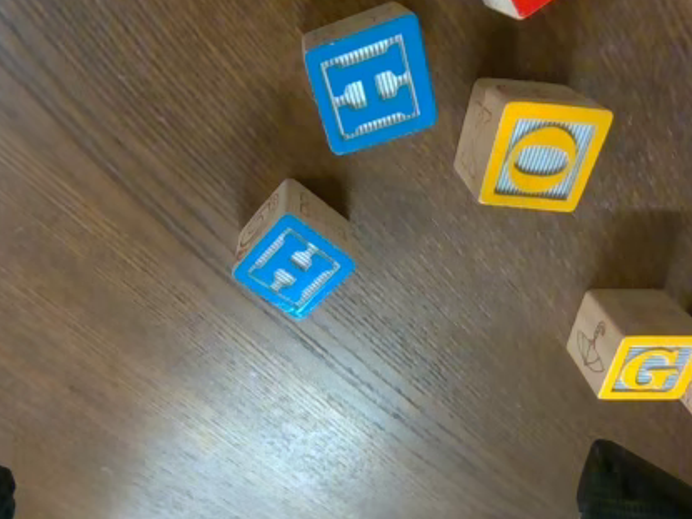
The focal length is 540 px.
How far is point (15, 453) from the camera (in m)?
0.279
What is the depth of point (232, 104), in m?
0.178
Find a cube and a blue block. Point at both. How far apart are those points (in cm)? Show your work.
Cube: pixel (636, 341), depth ≈ 18.7 cm
Blue block: pixel (295, 266), depth ≈ 17.5 cm
Gap across the image ≈ 12.2 cm
Depth gap = 18.7 - 17.5 = 1.2 cm
Straight-line distance = sqrt(gap across the image^2 + depth gap^2) = sqrt(12.2^2 + 1.2^2) = 12.3 cm
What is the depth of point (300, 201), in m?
0.179
